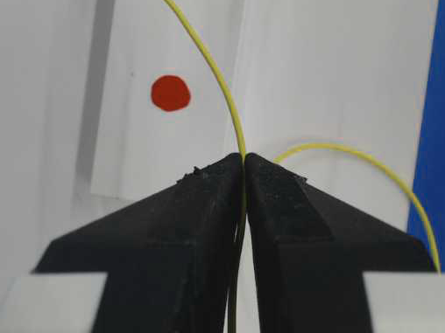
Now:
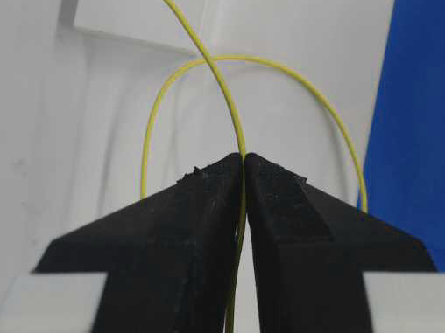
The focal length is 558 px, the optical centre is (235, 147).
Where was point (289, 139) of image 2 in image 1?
hidden
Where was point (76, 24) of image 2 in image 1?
[92, 191]
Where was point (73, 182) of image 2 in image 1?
out of view
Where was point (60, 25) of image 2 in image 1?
[76, 182]
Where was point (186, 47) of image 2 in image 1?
hidden
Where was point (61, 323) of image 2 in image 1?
on the gripper
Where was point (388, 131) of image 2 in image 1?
hidden
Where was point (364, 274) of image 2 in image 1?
on the gripper
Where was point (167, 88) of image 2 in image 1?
hidden
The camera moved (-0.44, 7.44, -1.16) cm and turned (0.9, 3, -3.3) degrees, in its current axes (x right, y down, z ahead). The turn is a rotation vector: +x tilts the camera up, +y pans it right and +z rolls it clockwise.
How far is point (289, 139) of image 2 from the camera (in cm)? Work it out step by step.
Same point in image 1: hidden, so can't triangulate
Depth ≈ 27.5 cm
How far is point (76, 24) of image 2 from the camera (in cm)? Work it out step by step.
Same point in image 1: (92, 191)
Lens distortion: small
Without the rotation = (92, 191) rotated by (-0.9, -3, 3.3) degrees = (58, 191)
Disparity in y = 191 - 24 = 167 px
Pixels from centre = 191 - 147 = 44 px
Depth = (focal length · move down - pixels from centre · move ahead) / disparity = (558 · 7.44 - 44 · (-1.16)) / 167 = (4151.52 - (-51.04)) / 167 = 4202.56 / 167 = 25.2 cm
